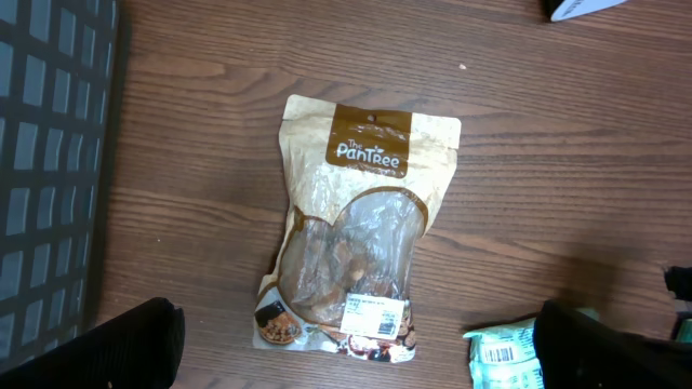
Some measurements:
point <631, 142> camera range	34.4 centimeters
foreground pick, point <36, 218> vs point <667, 36>	Point <36, 218>
point <563, 203> z distance from camera	34.1 centimeters
point <437, 31> depth (from camera)	33.1 centimeters
more distant: point <294, 253> or point <560, 24>	Point <560, 24>
